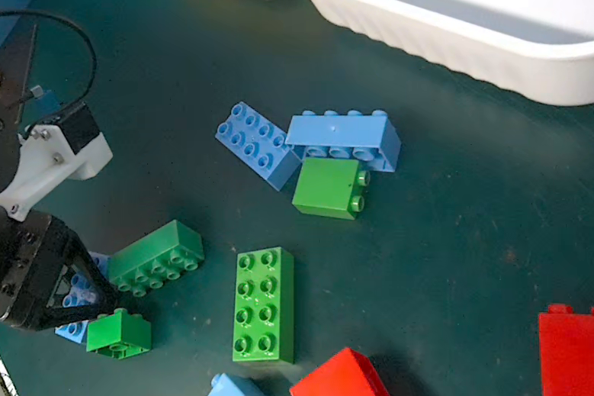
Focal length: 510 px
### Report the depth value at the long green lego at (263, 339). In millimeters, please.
297 millimeters

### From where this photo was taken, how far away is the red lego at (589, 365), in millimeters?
204 millimeters

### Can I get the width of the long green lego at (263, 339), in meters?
0.036 meters

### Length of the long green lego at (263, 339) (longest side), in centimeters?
6.2 centimeters

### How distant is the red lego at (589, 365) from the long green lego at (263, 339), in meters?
0.156 meters

